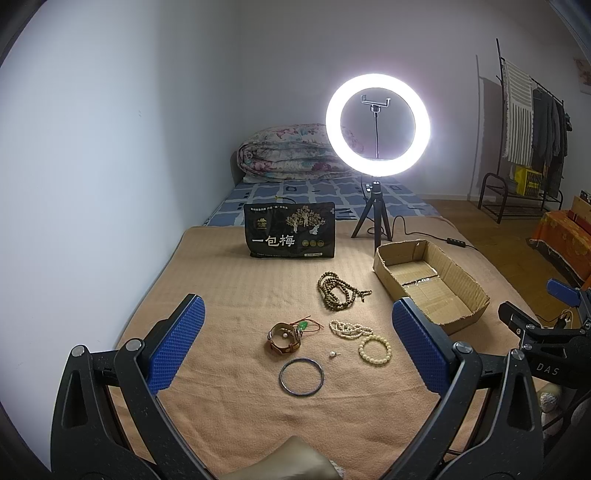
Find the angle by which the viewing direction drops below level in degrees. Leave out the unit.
30

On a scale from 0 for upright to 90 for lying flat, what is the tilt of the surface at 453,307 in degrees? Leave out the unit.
87

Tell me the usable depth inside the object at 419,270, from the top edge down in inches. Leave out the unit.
2.3

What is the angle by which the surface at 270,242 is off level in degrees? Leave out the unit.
75

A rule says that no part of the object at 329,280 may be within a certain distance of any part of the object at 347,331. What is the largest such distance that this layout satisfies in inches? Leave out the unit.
1.4

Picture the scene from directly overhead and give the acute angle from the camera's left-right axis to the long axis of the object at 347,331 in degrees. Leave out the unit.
15

